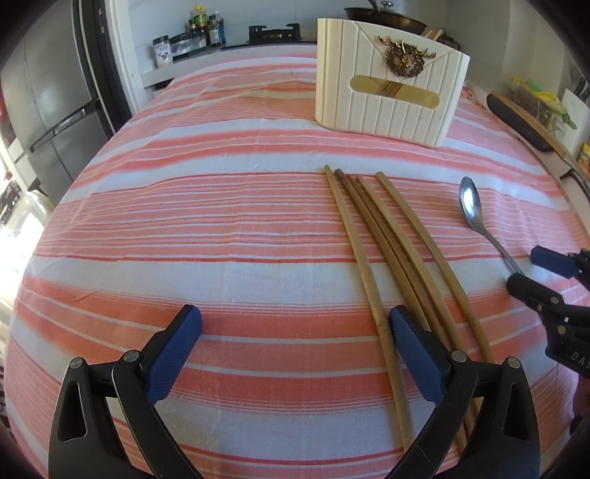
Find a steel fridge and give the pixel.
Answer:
(44, 96)

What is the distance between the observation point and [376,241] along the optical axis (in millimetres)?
134

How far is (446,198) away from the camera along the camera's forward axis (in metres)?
0.159

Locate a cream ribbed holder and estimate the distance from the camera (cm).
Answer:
(390, 85), 16.3 cm

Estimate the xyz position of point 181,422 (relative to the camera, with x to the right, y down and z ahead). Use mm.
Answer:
(-54, 87, 75)

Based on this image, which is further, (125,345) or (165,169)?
(165,169)

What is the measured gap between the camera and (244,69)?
0.415 meters

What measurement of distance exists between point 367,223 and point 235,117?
0.208 metres

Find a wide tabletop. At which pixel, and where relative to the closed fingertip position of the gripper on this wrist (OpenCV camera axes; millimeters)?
[184,220], offset (-76, -51, 16)

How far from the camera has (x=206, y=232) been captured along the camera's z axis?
0.462 ft

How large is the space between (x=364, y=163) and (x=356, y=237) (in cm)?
8.4

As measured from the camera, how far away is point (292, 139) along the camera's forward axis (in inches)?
8.03

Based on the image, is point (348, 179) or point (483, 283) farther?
point (348, 179)

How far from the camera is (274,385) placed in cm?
9.0

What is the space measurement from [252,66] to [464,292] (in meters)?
0.598

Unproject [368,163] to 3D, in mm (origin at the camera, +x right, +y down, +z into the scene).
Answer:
(65, -70, 182)

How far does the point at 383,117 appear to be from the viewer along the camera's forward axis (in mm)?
194

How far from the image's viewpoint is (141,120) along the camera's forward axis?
29.2cm

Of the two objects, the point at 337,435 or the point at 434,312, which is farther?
the point at 434,312

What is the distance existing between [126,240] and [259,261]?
10.7cm
